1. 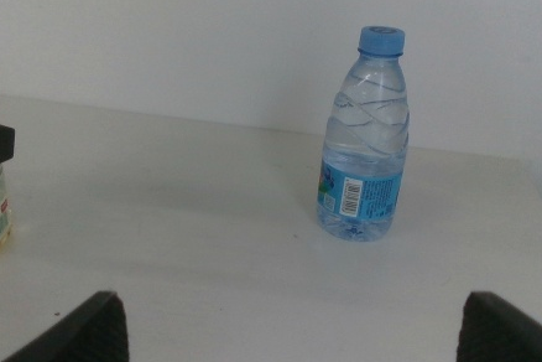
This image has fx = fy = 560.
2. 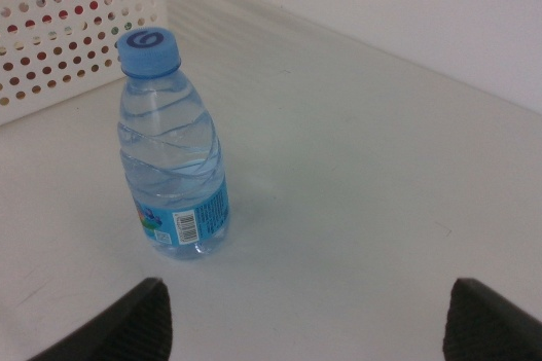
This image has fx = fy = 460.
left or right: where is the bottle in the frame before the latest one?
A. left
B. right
B
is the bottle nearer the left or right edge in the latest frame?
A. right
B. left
B
